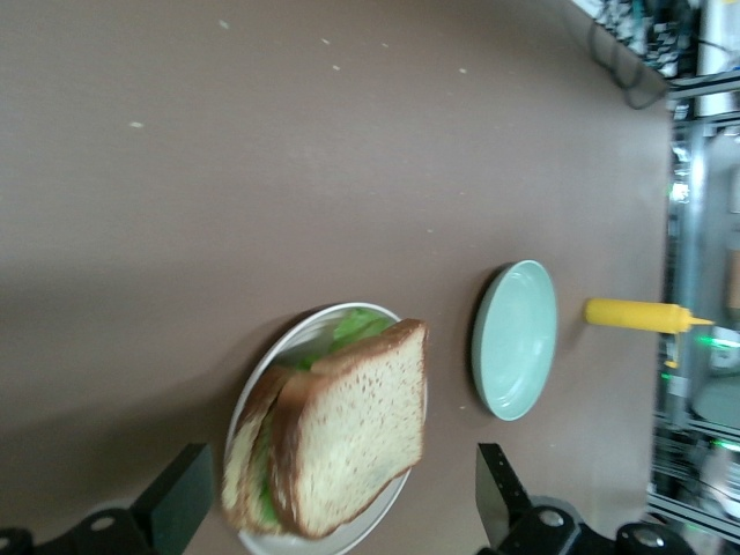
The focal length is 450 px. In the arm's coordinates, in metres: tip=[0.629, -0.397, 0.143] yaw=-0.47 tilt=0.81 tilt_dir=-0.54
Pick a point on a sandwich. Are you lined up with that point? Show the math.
Sandwich: at (348, 439)
Spot straight below the gripper: (172, 363)
Offset right in the picture ≈ 0.070 m
Offset up in the picture ≈ -0.049 m
Picture right, in the arm's axes = (cos(yaw), sin(yaw)) = (cos(-0.47), sin(-0.47)) = (0.892, -0.453)
Picture up, in the arm's axes = (-sin(yaw), cos(yaw)) = (0.453, 0.892)
Move = offset right × picture right + offset up × picture up = 0.070 × (0.892, -0.453) + (-0.049) × (0.453, 0.892) = (0.040, -0.075) m
New position = tip + move = (0.629, -0.397) + (0.040, -0.075) = (0.669, -0.472) m
Distance to move = √(0.040² + (-0.075)²) = 0.085 m
Lined up (within 0.02 m)? 0.085 ≥ 0.02, so no
